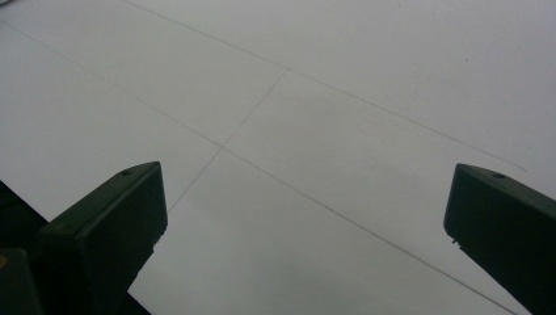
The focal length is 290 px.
Depth to the surface at (551, 100), please.
[A] 218mm
[B] 319mm
[C] 149mm
Answer: A
Checking: how far is the surface at (319, 171) from my camera right now?
[A] 396mm
[B] 201mm
Answer: B
Depth to the surface at (163, 66), please.
[A] 1055mm
[B] 524mm
[C] 260mm
Answer: C
